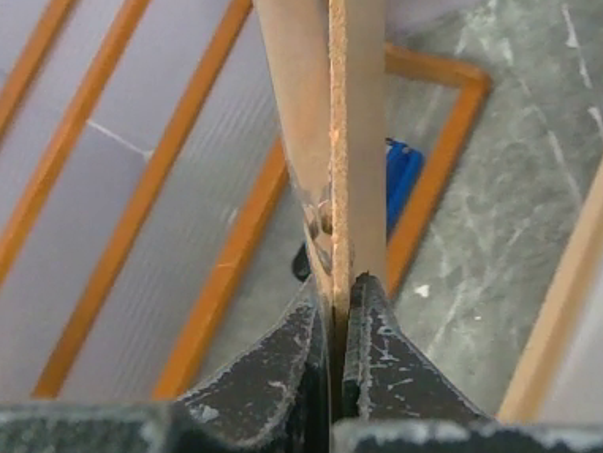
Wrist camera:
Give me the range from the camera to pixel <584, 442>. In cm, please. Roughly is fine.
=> Its depth is about 3 cm.
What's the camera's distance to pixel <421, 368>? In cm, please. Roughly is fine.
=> I'd say 9 cm.
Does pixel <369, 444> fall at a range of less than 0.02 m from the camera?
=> No
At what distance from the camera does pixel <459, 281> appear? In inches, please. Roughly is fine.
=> It's about 22 in away.
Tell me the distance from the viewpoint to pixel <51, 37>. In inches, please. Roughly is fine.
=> About 19 in.
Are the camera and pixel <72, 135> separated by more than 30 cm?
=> Yes
